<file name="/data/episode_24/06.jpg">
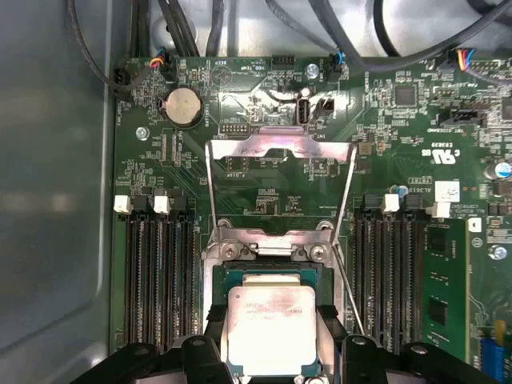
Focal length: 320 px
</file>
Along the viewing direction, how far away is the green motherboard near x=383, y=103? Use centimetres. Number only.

17.5

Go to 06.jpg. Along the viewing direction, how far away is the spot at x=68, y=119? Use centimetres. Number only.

14.1

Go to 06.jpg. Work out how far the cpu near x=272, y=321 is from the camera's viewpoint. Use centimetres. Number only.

15.4

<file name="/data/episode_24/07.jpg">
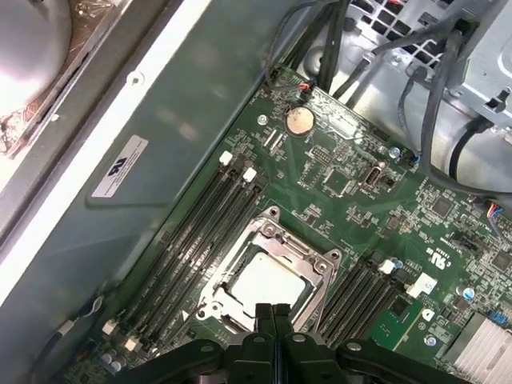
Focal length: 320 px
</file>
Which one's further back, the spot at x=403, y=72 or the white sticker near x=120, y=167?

spot at x=403, y=72

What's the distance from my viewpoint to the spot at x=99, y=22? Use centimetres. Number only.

26.0

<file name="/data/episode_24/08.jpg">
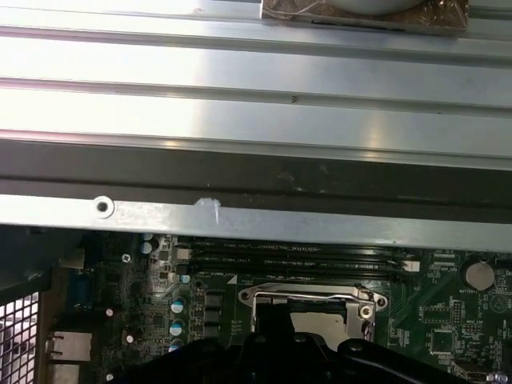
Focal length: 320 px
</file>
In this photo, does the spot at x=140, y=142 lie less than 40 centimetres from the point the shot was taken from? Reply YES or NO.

YES

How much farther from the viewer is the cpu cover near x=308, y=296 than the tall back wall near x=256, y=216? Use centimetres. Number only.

14.4

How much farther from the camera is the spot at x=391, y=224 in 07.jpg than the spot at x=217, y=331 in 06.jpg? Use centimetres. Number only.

10.4

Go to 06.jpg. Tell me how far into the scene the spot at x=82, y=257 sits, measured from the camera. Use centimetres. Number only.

15.4

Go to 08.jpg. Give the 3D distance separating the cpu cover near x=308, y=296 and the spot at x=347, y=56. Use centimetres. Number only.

18.5

